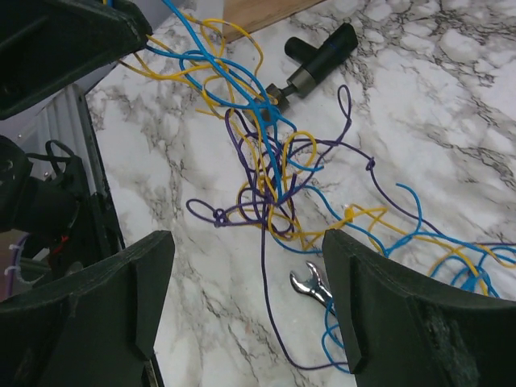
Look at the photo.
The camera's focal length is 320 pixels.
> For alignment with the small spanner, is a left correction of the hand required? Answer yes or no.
No
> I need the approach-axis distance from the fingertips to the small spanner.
2 centimetres
